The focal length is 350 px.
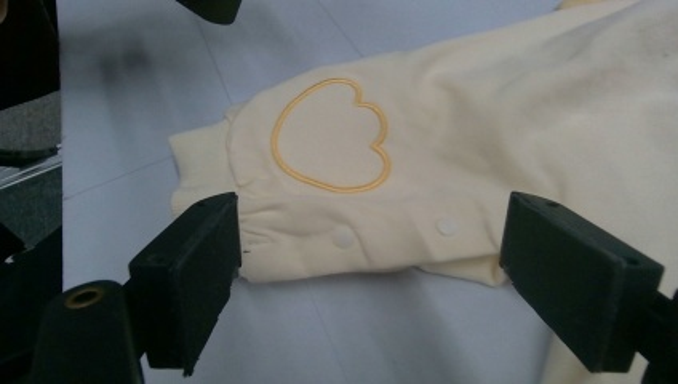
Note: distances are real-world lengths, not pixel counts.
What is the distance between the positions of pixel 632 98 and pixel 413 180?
5.23 inches

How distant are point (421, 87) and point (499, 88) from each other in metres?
0.038

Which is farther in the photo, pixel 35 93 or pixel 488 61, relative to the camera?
pixel 35 93

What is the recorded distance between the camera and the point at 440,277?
15.5 cm

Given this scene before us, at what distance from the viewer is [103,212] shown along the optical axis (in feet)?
0.616

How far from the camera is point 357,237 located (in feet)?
0.473

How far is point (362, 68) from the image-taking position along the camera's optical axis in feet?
0.607

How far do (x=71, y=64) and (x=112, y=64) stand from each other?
0.033 metres

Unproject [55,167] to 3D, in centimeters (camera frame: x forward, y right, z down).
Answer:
(101.4, -83.3, -7.1)

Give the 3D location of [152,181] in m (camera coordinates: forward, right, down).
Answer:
(0.196, -0.105, -0.006)

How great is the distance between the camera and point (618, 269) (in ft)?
0.207

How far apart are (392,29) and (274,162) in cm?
14.8

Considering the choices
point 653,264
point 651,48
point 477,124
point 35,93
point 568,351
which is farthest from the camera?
point 35,93

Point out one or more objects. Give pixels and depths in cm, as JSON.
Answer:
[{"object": "heart", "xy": [333, 136], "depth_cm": 17.3}]

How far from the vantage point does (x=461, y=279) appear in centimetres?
15.3

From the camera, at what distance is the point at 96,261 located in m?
0.173

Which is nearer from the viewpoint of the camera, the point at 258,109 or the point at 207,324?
the point at 207,324

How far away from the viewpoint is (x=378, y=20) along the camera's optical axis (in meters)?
0.255
